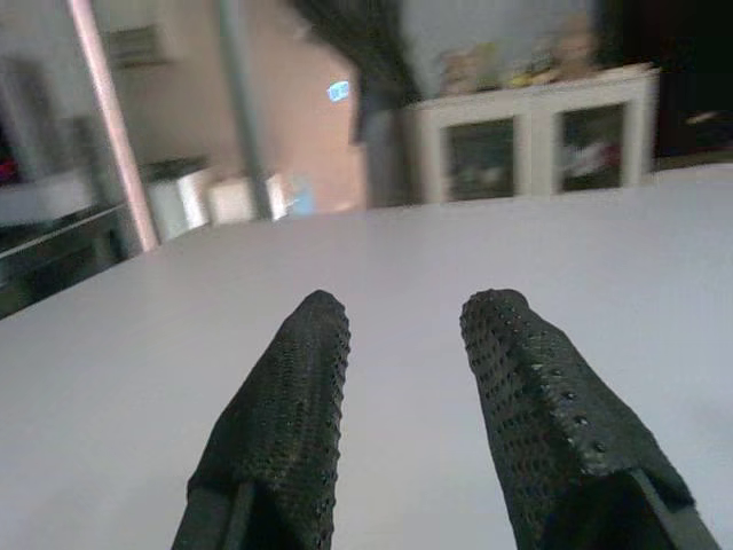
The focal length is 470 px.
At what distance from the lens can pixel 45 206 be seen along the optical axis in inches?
38.06

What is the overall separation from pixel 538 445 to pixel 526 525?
0.045 feet

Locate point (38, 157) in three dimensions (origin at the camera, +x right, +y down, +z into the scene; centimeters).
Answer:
(-68.2, -24.1, 95.3)

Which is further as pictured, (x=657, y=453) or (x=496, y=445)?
(x=496, y=445)

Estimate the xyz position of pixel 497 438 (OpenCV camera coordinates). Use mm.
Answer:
(22, 28, 78)

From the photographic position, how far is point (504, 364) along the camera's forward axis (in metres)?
0.08

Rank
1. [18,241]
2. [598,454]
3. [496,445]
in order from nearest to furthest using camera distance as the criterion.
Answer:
[598,454] → [496,445] → [18,241]

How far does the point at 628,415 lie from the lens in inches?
2.44

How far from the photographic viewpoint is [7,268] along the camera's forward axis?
0.84 m

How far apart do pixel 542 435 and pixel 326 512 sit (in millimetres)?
33

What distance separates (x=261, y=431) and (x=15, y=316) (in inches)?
22.36

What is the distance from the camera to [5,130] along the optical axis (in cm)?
91.8

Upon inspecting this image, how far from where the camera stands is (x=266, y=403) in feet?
0.21

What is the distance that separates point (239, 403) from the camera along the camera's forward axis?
0.07m

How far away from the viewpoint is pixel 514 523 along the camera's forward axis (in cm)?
7.1

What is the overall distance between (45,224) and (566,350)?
1169mm

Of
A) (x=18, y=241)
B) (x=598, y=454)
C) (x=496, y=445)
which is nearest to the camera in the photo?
(x=598, y=454)

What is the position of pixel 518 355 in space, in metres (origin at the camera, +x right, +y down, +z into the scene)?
(0.023, 0.013, 0.071)

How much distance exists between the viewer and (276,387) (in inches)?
2.59

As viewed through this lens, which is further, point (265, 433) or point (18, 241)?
point (18, 241)

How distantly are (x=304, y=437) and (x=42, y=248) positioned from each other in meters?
1.07
